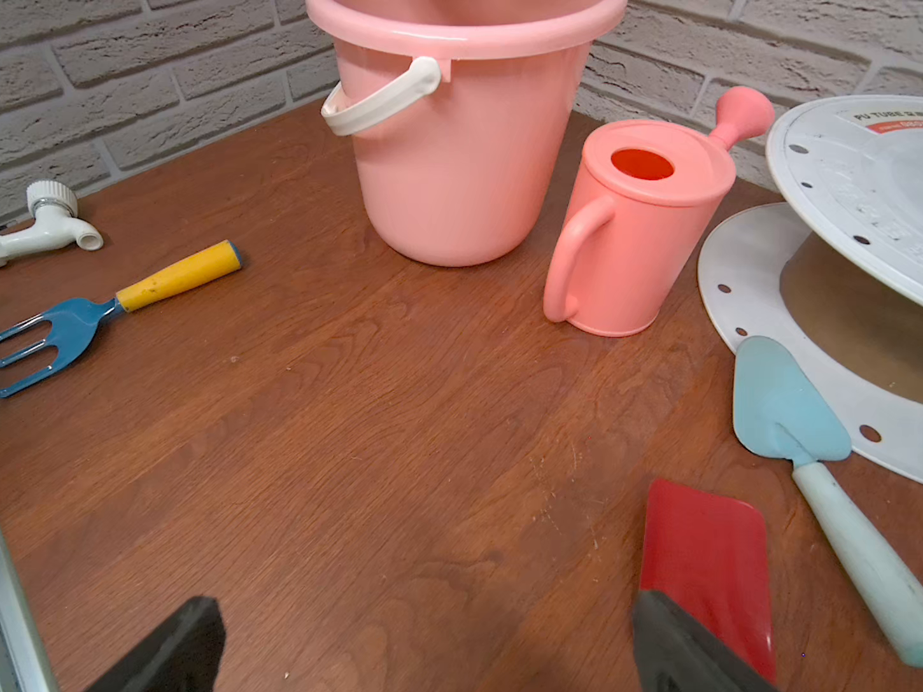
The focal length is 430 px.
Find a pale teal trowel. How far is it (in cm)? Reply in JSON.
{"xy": [786, 423], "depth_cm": 29.2}
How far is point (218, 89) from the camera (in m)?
0.588
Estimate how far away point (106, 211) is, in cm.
44.5
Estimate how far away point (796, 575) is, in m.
0.247
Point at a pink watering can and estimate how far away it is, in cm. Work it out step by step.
Location: (659, 173)
Edges: (581, 162), (701, 234)
Size in pixels = sqrt((701 - 581)^2 + (234 - 162)^2) = 140 px
Physical size ≈ 9.1 cm
Depth = focal length * physical size / size in pixels = 430 * 9.1 / 140 = 27.9 cm
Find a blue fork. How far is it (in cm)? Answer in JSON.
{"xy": [73, 316], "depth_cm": 35.3}
